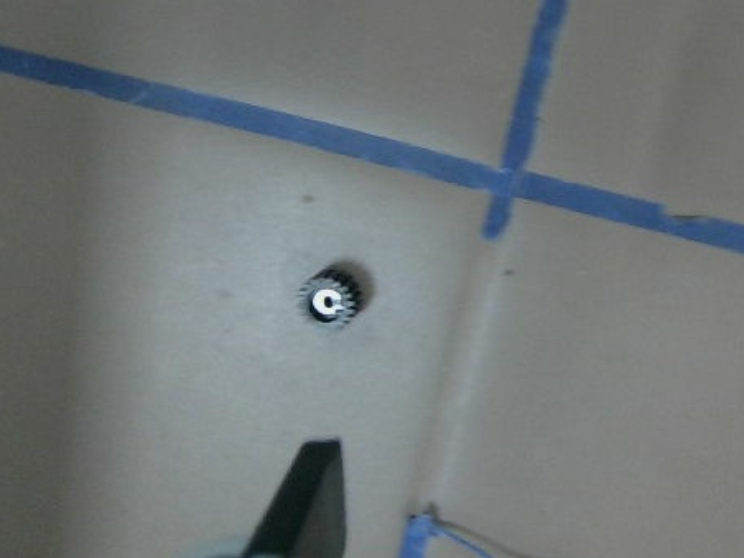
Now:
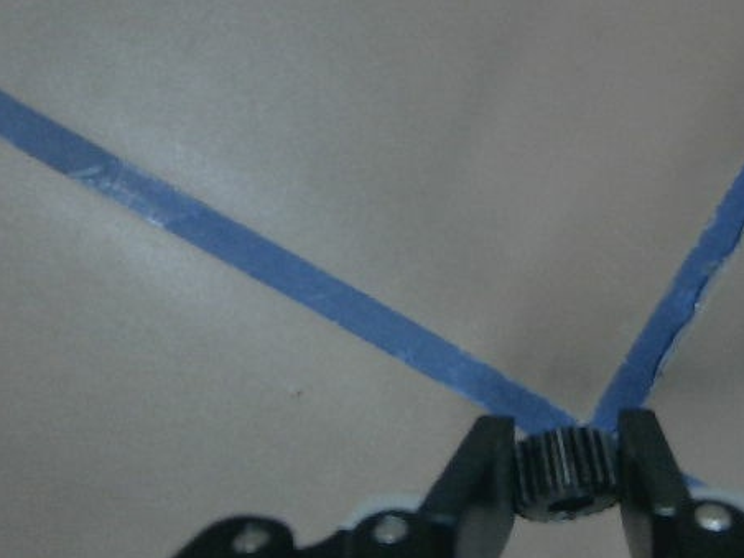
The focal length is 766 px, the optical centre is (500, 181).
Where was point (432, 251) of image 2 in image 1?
[360, 81]
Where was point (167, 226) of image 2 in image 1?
[195, 116]
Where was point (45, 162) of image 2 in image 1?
[113, 99]
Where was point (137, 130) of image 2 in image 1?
[158, 61]
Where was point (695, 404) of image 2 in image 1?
[570, 134]
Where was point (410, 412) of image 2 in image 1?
[382, 193]
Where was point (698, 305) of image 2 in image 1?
[550, 63]
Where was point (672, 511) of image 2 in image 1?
on the gripper
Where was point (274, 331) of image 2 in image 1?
[281, 165]
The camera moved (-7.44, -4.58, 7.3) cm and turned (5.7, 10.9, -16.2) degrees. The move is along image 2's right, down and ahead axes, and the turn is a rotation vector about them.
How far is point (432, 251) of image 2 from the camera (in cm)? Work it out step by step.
Match in image 1: (360, 81)
Lens distortion: small
Corrected for the turn = (360, 81) rotated by (-5.7, -10.9, 16.2) degrees = (231, 96)
Disparity in x = 231 - 432 = -201 px
Pixels from centre = 231 - 500 = -269 px
Depth = (focal length * move right - pixels from centre * move ahead) / disparity = (766 * (-7.44) - (-269) * 7.3) / (-201) = (-5699.04 - (-1963.7)) / (-201) = -3735.34 / (-201) = 18.6 cm
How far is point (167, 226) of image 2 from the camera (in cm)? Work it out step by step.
Match in image 1: (195, 116)
Lens distortion: small
Corrected for the turn = (195, 116) rotated by (-5.7, -10.9, 16.2) degrees = (39, 77)
Disparity in y = 77 - 226 = -149 px
Pixels from centre = 77 - 181 = -104 px
Depth = (focal length * move down - pixels from centre * move ahead) / disparity = (766 * (-4.58) - (-104) * 7.3) / (-149) = (-3508.28 - (-759.2)) / (-149) = -2749.08 / (-149) = 18.5 cm
